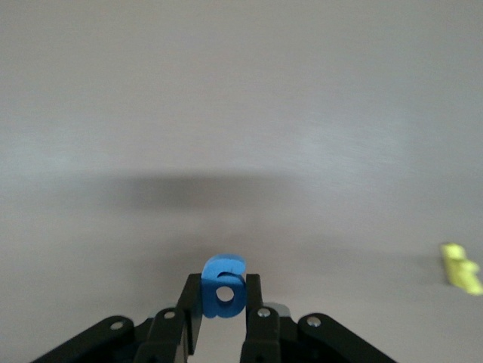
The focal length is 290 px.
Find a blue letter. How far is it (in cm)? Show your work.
Position in the image: (224, 286)
Edge pixels: (223, 254), (223, 318)
Size in the image = 318 - 254 = 64 px
Actual size ~ 3.3 cm
Depth = focal length * actual size / size in the image = 290 * 3.3 / 64 = 15.0 cm
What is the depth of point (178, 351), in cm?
9.2
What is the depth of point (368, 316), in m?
0.233
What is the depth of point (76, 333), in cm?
25.0
